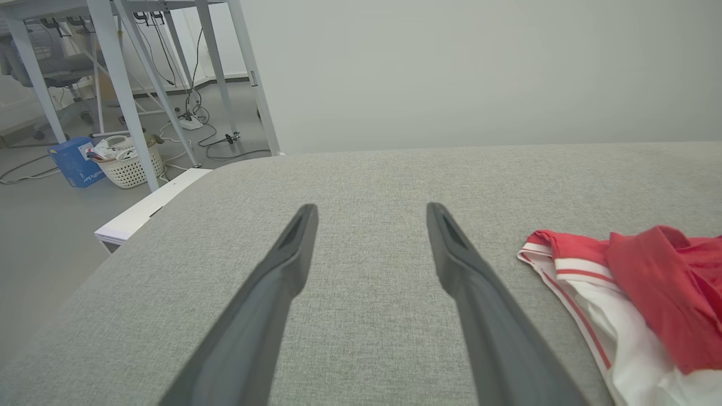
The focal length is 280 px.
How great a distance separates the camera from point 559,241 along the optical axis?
21.5 cm

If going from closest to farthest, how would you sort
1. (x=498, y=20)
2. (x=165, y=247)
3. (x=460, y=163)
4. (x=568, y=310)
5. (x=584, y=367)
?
(x=584, y=367)
(x=568, y=310)
(x=165, y=247)
(x=460, y=163)
(x=498, y=20)

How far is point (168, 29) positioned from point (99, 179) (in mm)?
1505

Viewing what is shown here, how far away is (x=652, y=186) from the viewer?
29.8 cm

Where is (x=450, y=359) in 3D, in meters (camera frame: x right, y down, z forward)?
(0.059, 0.111, 0.180)

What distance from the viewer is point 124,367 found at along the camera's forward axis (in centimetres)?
19.5

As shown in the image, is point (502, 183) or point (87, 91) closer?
point (502, 183)

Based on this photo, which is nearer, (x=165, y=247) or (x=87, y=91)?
(x=165, y=247)

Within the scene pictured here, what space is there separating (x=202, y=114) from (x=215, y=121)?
22.9 cm

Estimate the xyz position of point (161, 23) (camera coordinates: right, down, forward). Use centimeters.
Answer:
(-161.8, -136.5, 214.8)

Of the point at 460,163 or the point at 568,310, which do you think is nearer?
the point at 568,310

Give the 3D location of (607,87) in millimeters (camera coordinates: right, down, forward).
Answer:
(505, -215, 547)

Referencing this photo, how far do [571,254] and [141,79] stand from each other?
11.142 ft

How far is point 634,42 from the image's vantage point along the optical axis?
49.4 cm

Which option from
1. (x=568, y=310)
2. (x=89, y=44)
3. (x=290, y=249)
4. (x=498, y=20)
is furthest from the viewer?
(x=89, y=44)

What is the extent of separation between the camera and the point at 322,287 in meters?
0.234

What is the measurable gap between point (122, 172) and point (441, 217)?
5.159 feet

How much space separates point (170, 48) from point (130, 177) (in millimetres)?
1645

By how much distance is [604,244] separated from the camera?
0.707 ft

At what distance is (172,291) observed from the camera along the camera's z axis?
0.249 m

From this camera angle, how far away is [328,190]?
1.164ft

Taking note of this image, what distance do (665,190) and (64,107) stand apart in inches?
130.27

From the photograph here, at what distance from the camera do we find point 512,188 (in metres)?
0.319
